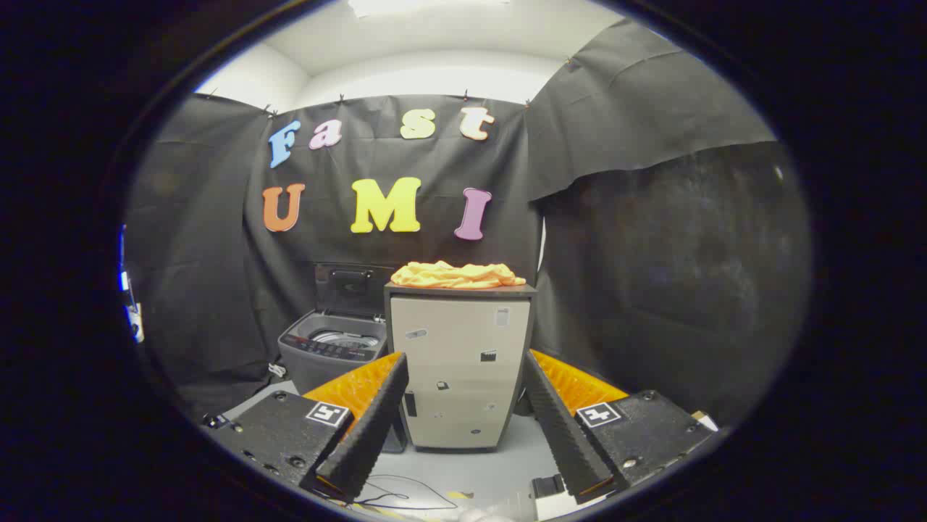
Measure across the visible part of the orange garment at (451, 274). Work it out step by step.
Physical span ≈ 32.8 cm
Edges: (394, 273), (515, 276)
Apparent span = sqrt((515 - 394)^2 + (276 - 273)^2) = 121 px
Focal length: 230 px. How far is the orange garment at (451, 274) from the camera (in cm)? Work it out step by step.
Distance = focal length * physical span / apparent span = 230 * 32.8 / 121 = 62.3 cm
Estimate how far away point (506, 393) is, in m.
0.654
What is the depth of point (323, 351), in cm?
56.7
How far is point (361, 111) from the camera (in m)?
0.952
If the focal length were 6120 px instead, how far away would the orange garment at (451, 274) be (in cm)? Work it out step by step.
Distance = focal length * physical span / apparent span = 6120 * 32.8 / 121 = 1659.0 cm
